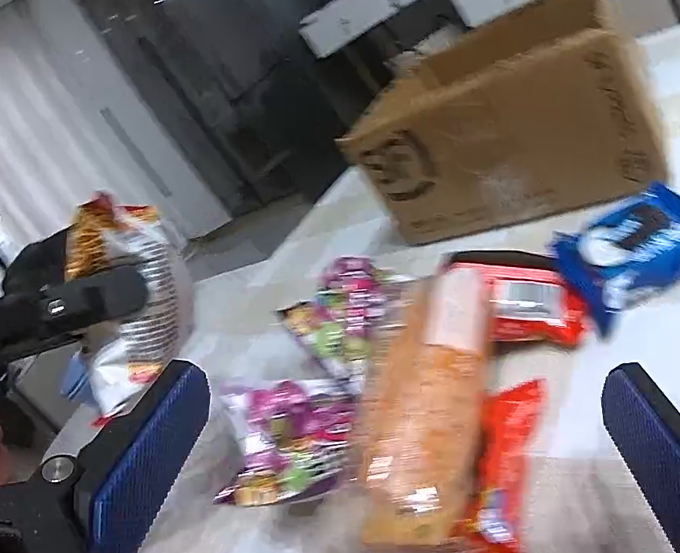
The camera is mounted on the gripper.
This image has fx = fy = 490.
Depth comparison between the spot at column 31, row 319 and the spot at column 503, row 165: which is farther? The spot at column 503, row 165.
What is the Euclidean distance between the spot at column 113, row 116 and the spot at column 114, row 283? Roughly is fine. Approximately 332 centimeters.
Q: distance between the spot at column 503, row 165 and the spot at column 389, row 505? Roughly is fine. Approximately 20 centimeters.
